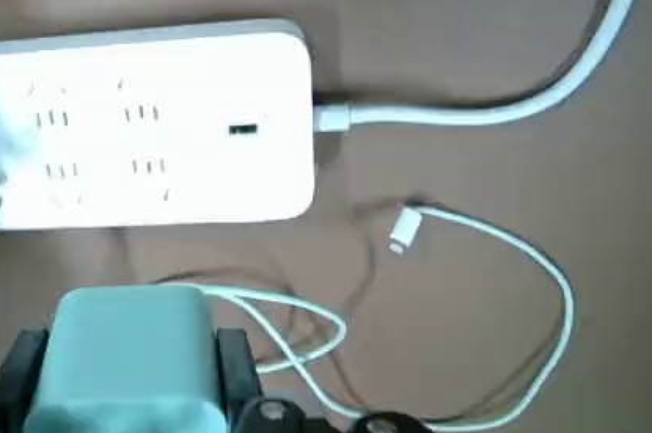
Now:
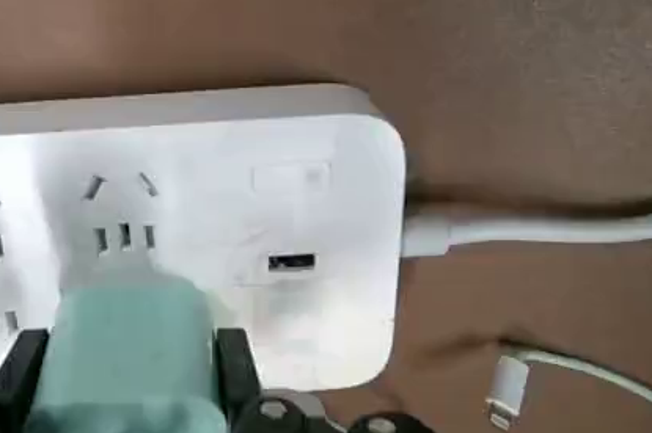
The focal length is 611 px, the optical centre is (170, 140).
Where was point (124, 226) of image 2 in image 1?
[140, 107]
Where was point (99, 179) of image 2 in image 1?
[125, 79]
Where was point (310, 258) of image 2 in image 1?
[254, 126]
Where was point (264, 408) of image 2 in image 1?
on the gripper
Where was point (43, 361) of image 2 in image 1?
on the gripper
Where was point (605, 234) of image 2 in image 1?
[464, 119]
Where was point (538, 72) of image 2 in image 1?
[413, 10]
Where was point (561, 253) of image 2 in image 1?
[444, 137]
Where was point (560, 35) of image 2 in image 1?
out of view
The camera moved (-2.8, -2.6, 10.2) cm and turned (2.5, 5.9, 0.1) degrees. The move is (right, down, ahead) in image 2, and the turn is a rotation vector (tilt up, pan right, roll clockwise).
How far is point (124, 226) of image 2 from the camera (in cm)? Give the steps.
Match in image 1: (140, 107)
Lens distortion: small
Corrected for the turn = (140, 107) rotated by (-2.5, -5.9, -0.1) degrees = (76, 134)
Shift in y = 134 - 226 = -92 px
Pixels from centre = 134 - 140 = -6 px
Depth = (focal length * move down - pixels from centre * move ahead) / shift = (611 * (-2.6) - (-6) * 10.2) / (-92) = (-1588.6 - (-61.2)) / (-92) = -1527.4 / (-92) = 16.6 cm
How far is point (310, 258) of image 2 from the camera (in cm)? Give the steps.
Match in image 1: (254, 126)
Lens distortion: small
Corrected for the turn = (254, 126) rotated by (-2.5, -5.9, -0.1) degrees = (191, 153)
Shift in x = 191 - 310 = -119 px
Pixels from centre = 191 - 170 = 21 px
Depth = (focal length * move right - pixels from centre * move ahead) / shift = (611 * (-2.8) - 21 * 10.2) / (-119) = (-1710.8 - 214.2) / (-119) = -1925 / (-119) = 16.2 cm
